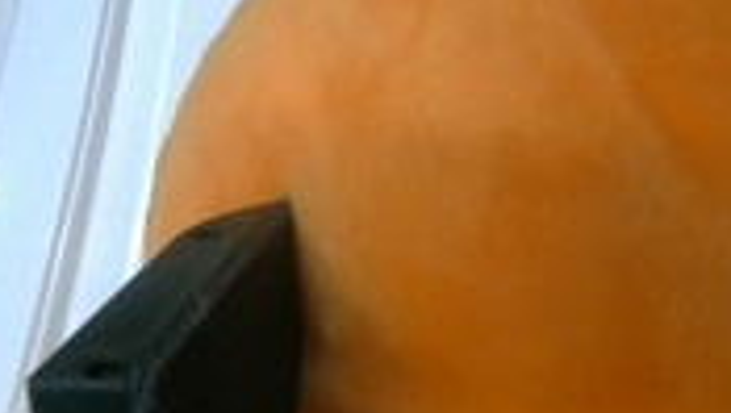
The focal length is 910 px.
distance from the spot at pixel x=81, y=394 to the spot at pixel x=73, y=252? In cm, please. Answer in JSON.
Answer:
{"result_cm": 15.8}
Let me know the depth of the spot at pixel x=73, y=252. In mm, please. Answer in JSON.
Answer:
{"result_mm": 216}
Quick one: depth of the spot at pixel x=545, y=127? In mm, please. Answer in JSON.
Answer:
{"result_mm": 88}
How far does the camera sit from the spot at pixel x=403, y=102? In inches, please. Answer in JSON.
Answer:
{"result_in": 3.6}
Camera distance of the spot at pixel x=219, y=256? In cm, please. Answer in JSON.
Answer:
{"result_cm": 8.4}
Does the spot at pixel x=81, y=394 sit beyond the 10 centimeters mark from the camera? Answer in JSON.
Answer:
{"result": false}
